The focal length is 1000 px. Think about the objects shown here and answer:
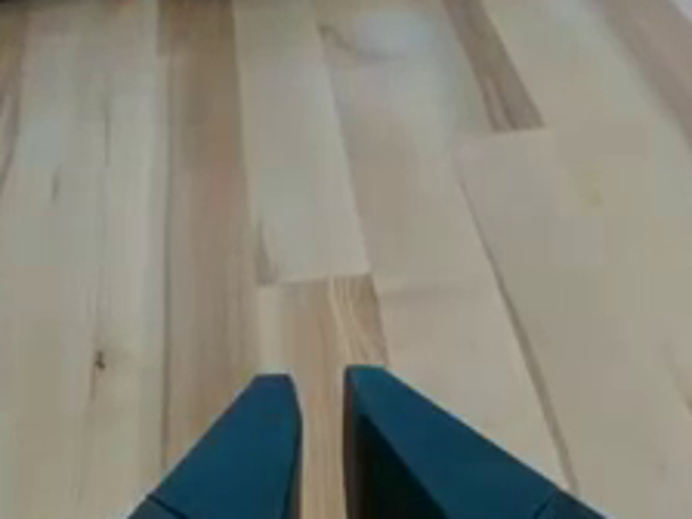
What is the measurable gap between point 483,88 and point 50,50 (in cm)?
24.0

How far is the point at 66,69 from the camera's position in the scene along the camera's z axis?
0.523 m

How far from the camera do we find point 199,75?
51.0cm

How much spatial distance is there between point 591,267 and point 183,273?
0.154 m

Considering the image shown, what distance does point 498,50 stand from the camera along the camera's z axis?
0.508 meters

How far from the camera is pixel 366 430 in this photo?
9.2 cm

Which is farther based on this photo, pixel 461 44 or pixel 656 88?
pixel 461 44

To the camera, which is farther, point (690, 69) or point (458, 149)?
point (690, 69)

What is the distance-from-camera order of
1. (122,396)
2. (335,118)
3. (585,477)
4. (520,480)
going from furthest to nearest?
(335,118), (122,396), (585,477), (520,480)

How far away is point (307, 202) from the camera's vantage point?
422mm

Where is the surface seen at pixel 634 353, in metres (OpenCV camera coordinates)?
(0.095, 0.031, 0.350)

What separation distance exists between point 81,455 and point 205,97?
223 mm

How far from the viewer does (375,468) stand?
8.9 centimetres

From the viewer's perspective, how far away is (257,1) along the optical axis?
568 mm

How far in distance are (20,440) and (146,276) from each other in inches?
3.47

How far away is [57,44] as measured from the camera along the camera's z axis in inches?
21.51

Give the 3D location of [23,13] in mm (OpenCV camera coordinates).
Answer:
(-195, -148, 581)

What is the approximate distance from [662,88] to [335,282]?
19.1 cm

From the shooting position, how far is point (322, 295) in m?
0.380

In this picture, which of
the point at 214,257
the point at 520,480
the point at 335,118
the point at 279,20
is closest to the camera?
the point at 520,480

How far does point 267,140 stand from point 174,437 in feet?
0.573

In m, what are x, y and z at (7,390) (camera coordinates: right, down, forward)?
(-0.122, 0.047, 0.349)

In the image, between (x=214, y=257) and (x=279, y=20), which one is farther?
(x=279, y=20)
